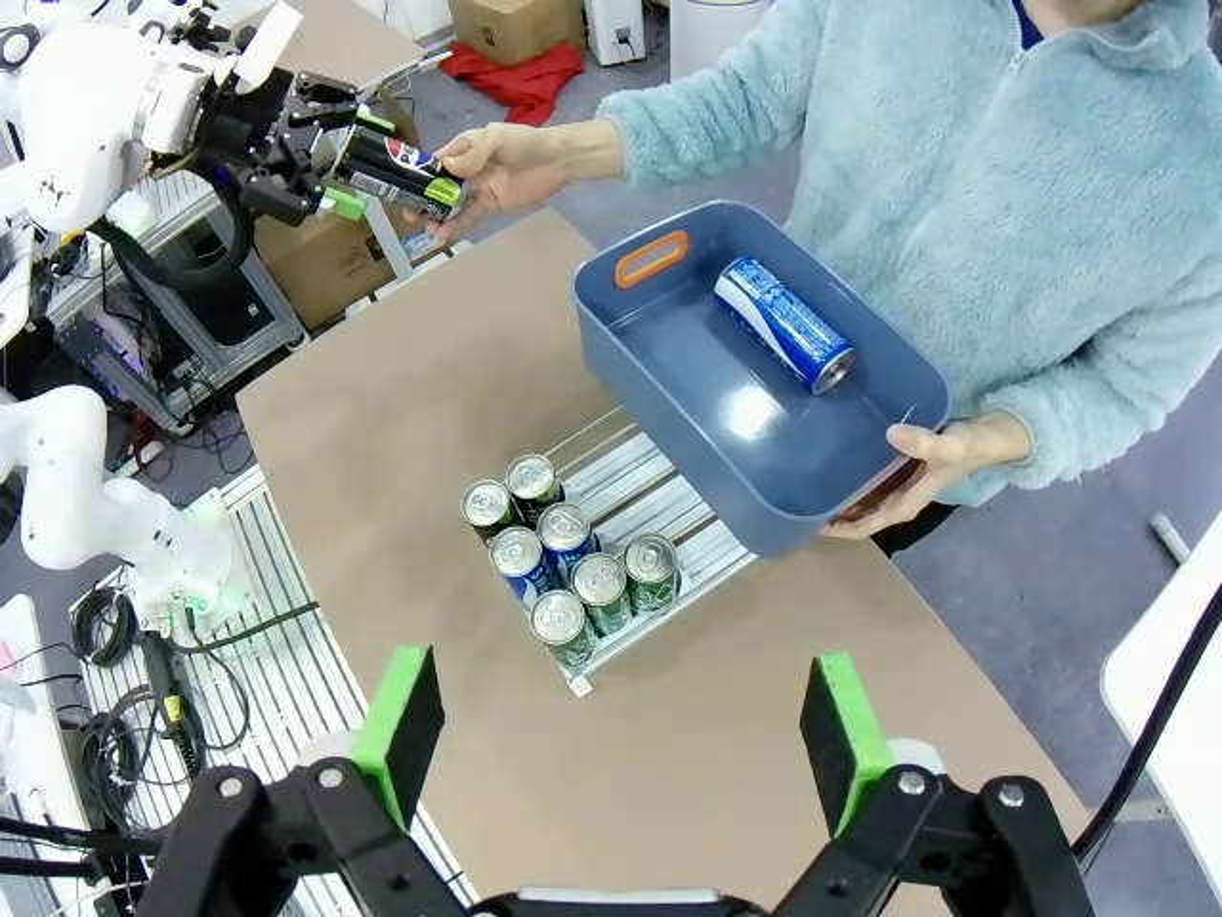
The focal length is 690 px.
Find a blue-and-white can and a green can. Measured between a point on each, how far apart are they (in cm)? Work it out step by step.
Blue-and-white can: pixel (804, 342), depth ~ 55.5 cm
Green can: pixel (562, 625), depth ~ 62.4 cm
Difference across the image ~ 32.5 cm
Depth difference = 62.4 - 55.5 = 6.9 cm
Distance = sqrt(difference across the image**2 + depth difference**2) = sqrt(32.5**2 + 6.9**2) = 33.2 cm
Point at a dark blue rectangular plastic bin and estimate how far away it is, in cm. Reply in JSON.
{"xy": [778, 457], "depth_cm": 56.2}
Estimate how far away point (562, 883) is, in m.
0.639
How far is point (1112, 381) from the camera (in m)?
0.503
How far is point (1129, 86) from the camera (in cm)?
33.2
